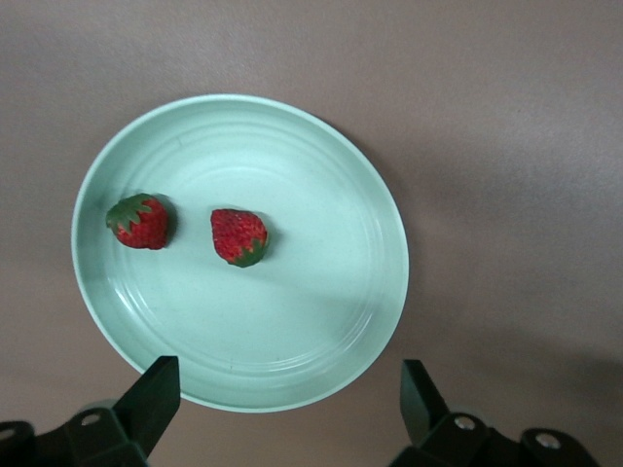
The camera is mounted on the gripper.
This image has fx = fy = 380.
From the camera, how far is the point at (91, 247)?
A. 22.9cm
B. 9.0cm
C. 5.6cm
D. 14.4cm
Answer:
A
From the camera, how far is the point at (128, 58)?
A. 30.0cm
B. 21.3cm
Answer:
B
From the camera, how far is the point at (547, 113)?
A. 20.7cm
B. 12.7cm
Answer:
A
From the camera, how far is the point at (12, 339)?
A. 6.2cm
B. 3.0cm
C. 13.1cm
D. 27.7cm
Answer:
D
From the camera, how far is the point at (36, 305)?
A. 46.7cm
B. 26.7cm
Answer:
B
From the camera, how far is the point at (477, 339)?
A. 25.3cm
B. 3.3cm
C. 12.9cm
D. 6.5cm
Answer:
A
